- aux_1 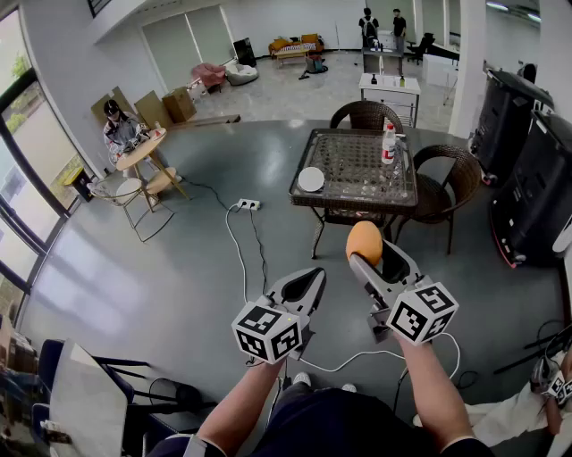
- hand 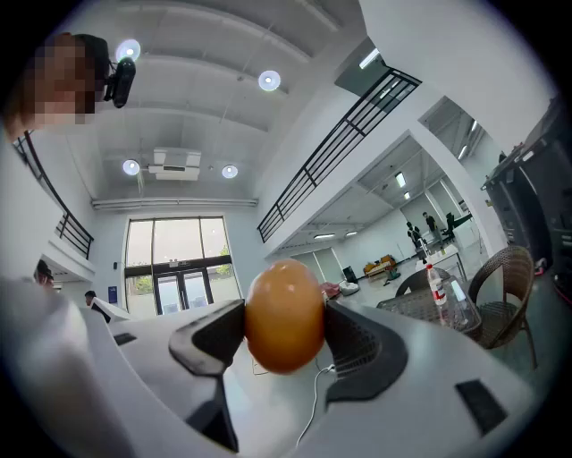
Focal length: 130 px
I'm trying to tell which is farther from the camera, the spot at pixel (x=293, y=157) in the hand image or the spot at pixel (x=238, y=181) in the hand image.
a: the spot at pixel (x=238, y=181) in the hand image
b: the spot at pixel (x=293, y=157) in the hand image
a
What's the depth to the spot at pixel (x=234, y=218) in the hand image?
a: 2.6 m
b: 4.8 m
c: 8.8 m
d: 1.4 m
b
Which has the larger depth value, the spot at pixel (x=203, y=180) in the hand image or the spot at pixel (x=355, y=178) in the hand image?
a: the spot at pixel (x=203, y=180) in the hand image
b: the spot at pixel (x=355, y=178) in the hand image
a
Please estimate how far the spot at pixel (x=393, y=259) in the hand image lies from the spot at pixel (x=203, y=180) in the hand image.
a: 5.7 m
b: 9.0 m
b
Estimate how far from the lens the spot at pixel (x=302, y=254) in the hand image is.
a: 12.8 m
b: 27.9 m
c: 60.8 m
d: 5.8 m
d
